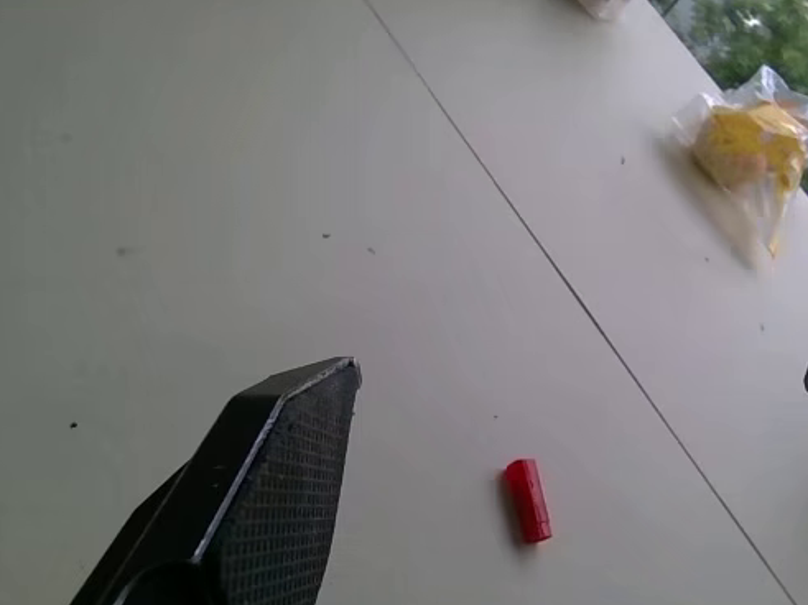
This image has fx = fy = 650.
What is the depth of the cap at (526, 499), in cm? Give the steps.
True span ≈ 2.8 cm
Opposite edges: (516, 459), (537, 542)
Span in pixels = √((537 - 516)² + (542 - 459)²) = 86 px
Depth = focal length × true span / span in pixels = 650 × 2.8 / 86 = 21.2 cm
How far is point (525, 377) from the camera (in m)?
0.261
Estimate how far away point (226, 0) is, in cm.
28.7
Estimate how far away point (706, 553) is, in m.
0.259
